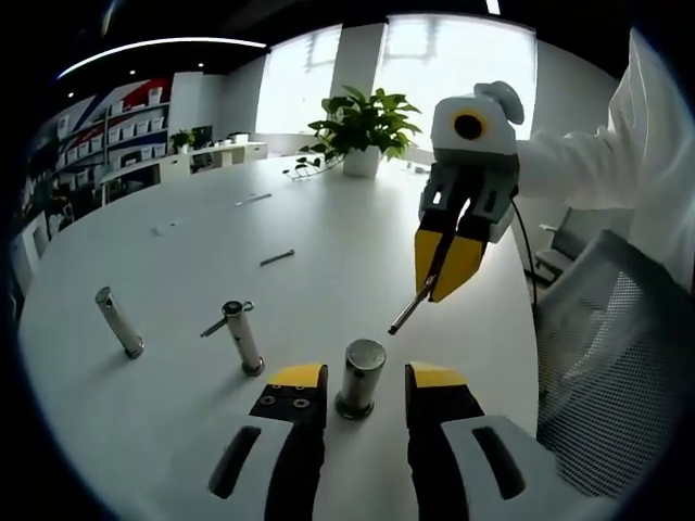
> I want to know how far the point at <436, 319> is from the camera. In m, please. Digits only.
0.227
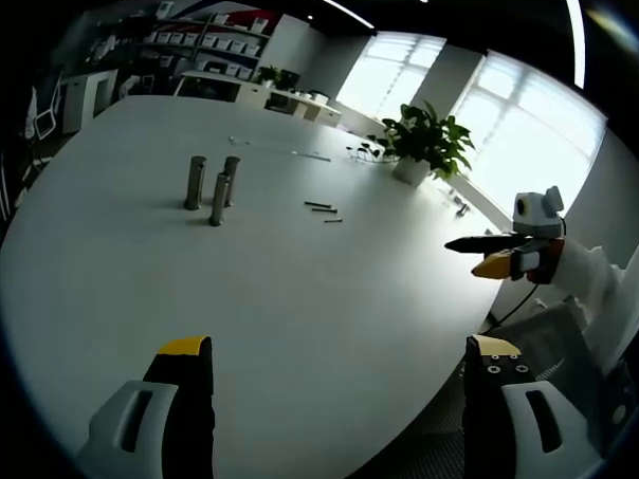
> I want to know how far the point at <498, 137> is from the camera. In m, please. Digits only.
1.701
